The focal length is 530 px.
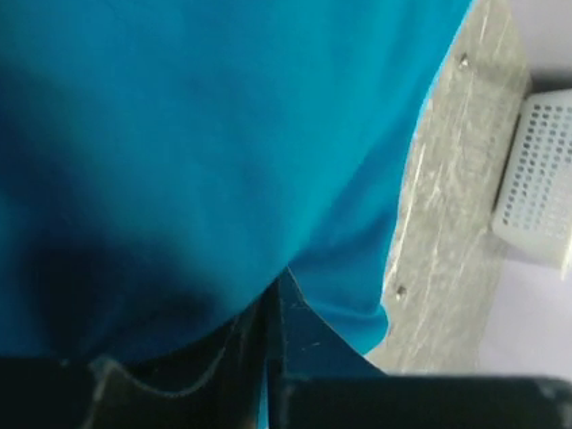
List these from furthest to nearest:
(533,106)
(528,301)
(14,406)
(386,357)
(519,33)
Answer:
(528,301) → (533,106) → (519,33) → (386,357) → (14,406)

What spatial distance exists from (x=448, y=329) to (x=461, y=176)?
0.753 ft

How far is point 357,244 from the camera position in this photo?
179 mm

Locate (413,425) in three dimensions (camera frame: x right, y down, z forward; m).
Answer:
(0.008, 0.012, 0.031)

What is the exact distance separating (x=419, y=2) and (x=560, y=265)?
0.57 m

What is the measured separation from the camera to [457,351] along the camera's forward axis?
761 millimetres

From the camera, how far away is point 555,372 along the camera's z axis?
0.94m

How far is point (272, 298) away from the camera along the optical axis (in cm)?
12.2

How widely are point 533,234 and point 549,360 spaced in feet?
1.31

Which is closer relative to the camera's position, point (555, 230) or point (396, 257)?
point (396, 257)

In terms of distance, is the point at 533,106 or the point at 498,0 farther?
the point at 533,106

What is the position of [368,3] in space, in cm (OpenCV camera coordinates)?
(2.4, -6.1, 15.3)

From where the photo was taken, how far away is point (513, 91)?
2.093 ft

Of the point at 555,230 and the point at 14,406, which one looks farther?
the point at 555,230

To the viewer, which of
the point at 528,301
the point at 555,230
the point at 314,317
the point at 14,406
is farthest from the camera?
the point at 528,301

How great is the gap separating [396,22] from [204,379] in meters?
0.13

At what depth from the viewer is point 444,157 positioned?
452mm

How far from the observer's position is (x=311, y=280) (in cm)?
17.0

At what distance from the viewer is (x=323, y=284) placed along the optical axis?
173mm

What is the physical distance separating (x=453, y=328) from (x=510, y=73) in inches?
12.88

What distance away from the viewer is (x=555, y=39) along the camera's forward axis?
0.58 m

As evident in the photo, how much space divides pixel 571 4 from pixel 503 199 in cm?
27.7

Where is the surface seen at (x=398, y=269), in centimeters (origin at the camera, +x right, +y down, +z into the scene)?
(8.9, 4.4, 42.1)
